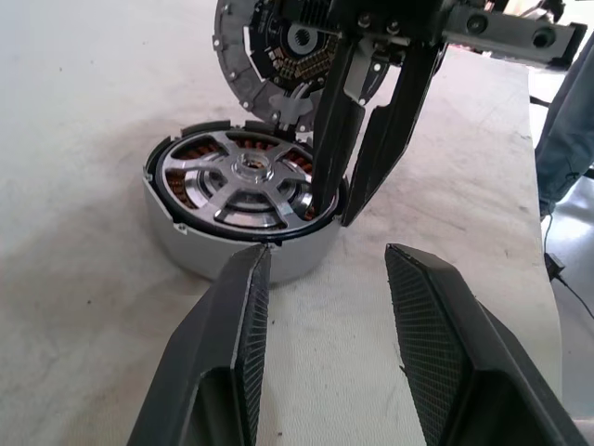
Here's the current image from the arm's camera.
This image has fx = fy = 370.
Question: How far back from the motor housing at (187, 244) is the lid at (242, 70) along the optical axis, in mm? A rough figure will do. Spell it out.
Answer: twenty-seven millimetres

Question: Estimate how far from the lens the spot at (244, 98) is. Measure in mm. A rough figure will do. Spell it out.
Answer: one hundred sixty-six millimetres

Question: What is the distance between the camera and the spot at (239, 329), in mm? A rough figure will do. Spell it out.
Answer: sixty-four millimetres

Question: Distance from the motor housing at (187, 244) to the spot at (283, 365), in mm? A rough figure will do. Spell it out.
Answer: fifty-four millimetres

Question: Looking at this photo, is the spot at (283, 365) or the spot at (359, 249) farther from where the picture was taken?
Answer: the spot at (359, 249)

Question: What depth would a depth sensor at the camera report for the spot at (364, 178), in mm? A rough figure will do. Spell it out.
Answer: one hundred forty-one millimetres

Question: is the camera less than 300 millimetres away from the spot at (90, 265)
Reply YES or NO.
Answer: YES

